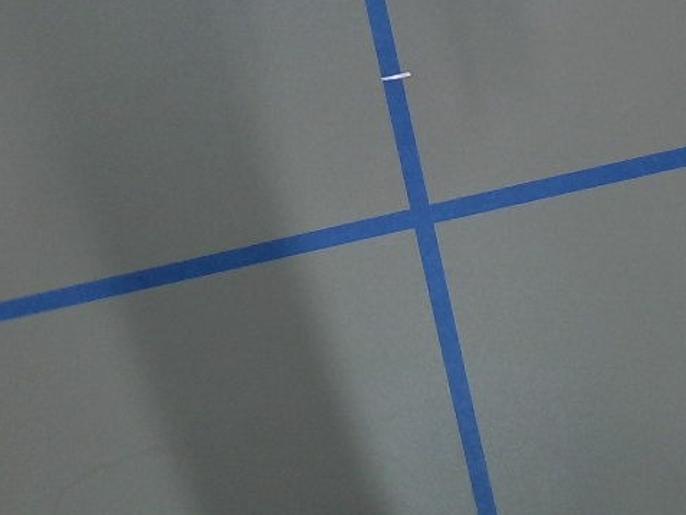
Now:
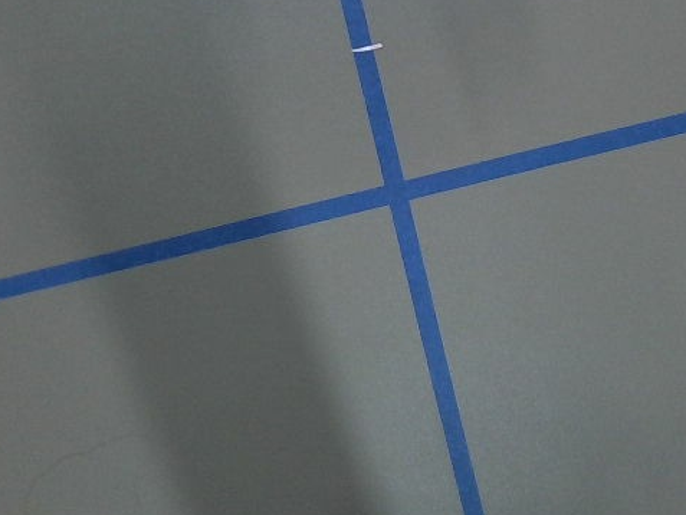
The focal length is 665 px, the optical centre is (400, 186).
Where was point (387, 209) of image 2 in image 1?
[412, 232]
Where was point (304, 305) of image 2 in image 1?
[329, 324]
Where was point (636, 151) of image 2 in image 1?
[655, 179]
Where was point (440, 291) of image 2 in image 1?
[462, 312]
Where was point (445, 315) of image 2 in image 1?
[466, 336]
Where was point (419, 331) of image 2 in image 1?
[441, 351]
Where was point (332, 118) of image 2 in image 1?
[360, 143]
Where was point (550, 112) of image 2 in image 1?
[571, 140]
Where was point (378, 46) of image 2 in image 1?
[407, 75]
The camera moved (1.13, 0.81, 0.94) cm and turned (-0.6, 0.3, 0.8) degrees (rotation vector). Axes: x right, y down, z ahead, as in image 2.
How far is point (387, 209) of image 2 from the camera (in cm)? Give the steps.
Match in image 1: (412, 232)
Lens distortion: small
With the camera's turn undone = (412, 232) rotated by (0.6, -0.3, -0.8) degrees = (409, 225)
Parallax in x = 409 - 387 = 22 px
Pixels from centre = 409 - 400 = 9 px
Depth = (focal length × move right - pixels from centre × move ahead) / parallax = (665 × 1.13 - 9 × 0.94) / 22 = (751.45 - 8.46) / 22 = 742.99 / 22 = 33.8 cm
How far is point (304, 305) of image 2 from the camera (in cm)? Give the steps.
Match in image 1: (329, 324)
Lens distortion: small
With the camera's turn undone = (329, 324) rotated by (0.6, -0.3, -0.8) degrees = (328, 318)
Parallax in x = 328 - 304 = 24 px
Pixels from centre = 328 - 400 = -72 px
Depth = (focal length × move right - pixels from centre × move ahead) / parallax = (665 × 1.13 - (-72) × 0.94) / 24 = (751.45 - (-67.68)) / 24 = 819.13 / 24 = 34.1 cm
